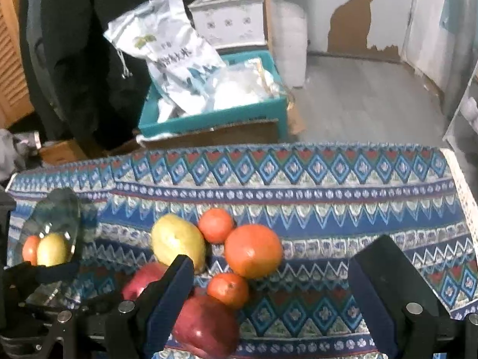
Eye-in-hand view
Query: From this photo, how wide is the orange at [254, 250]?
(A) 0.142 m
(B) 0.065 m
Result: (B) 0.065 m
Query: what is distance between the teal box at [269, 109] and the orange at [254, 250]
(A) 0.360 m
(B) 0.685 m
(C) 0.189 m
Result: (A) 0.360 m
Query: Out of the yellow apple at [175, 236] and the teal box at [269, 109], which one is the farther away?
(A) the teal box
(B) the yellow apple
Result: (A) the teal box
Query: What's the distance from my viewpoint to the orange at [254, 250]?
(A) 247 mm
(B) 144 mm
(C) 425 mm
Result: (A) 247 mm
